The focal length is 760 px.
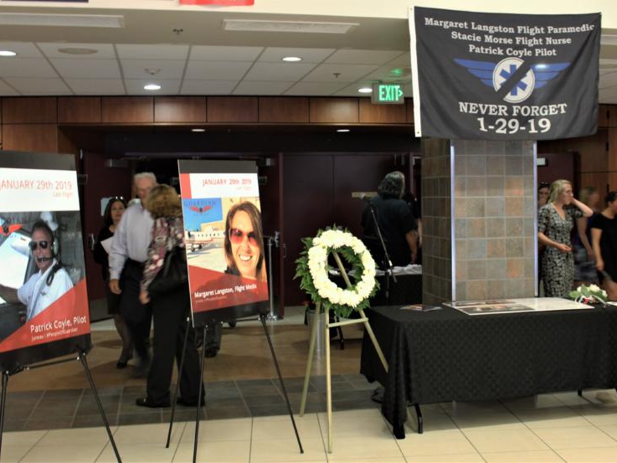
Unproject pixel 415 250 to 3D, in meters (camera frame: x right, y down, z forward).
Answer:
(1.05, 0.19, 7.38)

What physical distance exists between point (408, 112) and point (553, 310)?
5.17 m

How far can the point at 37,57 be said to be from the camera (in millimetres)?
6711

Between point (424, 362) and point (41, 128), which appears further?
point (41, 128)

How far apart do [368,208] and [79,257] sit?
12.1ft

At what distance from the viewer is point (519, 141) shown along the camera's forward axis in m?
5.54

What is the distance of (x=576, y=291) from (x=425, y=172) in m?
1.45

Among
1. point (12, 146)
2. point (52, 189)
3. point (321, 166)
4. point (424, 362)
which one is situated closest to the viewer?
point (52, 189)

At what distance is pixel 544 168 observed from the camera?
11.0 m

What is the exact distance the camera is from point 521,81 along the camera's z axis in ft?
17.0

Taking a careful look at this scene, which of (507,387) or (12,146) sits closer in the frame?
(507,387)

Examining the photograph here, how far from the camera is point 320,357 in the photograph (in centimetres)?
696

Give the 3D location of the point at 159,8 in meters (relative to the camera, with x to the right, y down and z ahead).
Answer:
(-0.92, -1.38, 4.68)

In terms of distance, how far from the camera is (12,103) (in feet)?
29.2

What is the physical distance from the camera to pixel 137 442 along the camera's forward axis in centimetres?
461

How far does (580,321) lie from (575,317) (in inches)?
1.6

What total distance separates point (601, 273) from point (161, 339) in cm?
459

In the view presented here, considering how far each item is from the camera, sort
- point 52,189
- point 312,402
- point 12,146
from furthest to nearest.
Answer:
point 12,146 → point 312,402 → point 52,189

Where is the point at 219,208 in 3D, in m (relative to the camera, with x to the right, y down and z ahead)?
(-0.52, -0.13, 4.45)

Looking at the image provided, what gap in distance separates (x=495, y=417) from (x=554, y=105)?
7.13 ft

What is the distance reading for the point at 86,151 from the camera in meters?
9.97

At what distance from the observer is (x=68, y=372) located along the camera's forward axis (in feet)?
21.5
